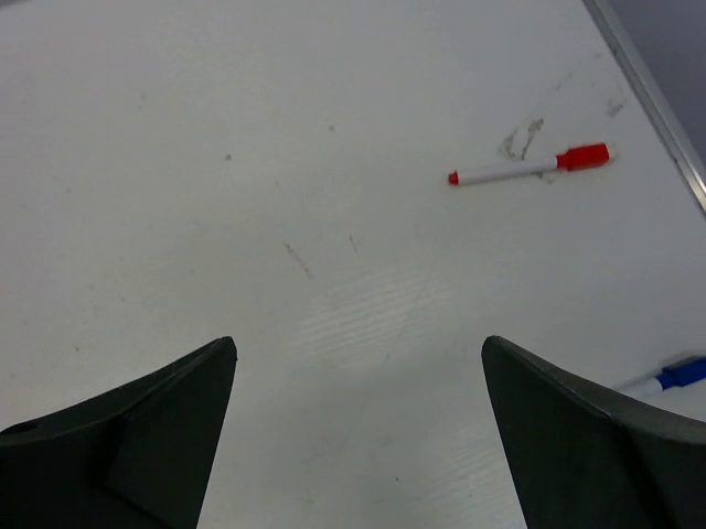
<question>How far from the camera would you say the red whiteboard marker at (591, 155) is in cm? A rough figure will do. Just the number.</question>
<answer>29</answer>
